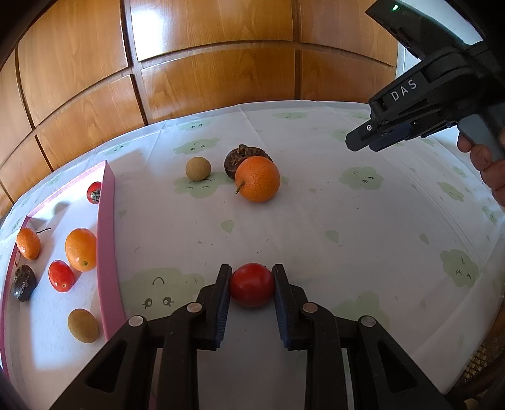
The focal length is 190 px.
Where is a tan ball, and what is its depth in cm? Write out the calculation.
Position in the image: (199, 168)
Edges: (185, 168), (211, 168)
Size in pixels = 211 - 185 = 26 px
Real size ≈ 2.7 cm
Distance = focal length × real size / size in pixels = 190 × 2.7 / 26 = 19.7 cm
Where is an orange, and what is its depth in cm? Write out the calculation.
Position in the image: (256, 177)
Edges: (238, 166), (276, 191)
Size in pixels = √((276 - 238)² + (191 - 166)²) = 45 px
Real size ≈ 3.8 cm
Distance = focal length × real size / size in pixels = 190 × 3.8 / 45 = 16.0 cm
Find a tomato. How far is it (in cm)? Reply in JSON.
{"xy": [251, 284], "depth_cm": 10.0}
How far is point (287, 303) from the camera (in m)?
0.080
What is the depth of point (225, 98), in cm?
39.5
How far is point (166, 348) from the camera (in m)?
0.050
